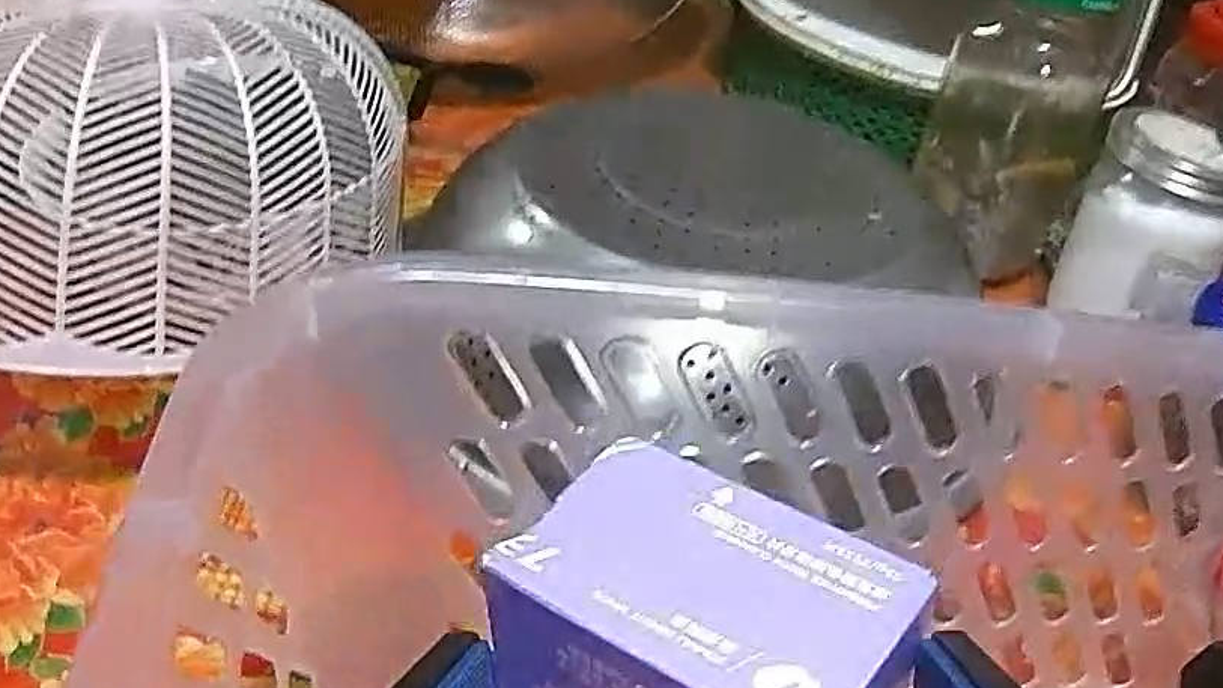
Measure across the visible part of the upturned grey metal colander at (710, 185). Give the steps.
True size ≈ 17.4 cm
Edge pixels: (459, 171), (929, 199)
Size in the image = sqrt((929 - 459)^2 + (199 - 171)^2) = 471 px
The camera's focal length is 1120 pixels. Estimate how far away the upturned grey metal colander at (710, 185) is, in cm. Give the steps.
Depth = focal length * true size / size in the image = 1120 * 17.4 / 471 = 41.4 cm
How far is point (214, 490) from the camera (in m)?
0.174
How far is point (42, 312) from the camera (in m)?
0.279
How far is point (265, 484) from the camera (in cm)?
19.3
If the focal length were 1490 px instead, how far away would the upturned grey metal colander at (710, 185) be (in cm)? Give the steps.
Depth = focal length * true size / size in the image = 1490 * 17.4 / 471 = 55.0 cm
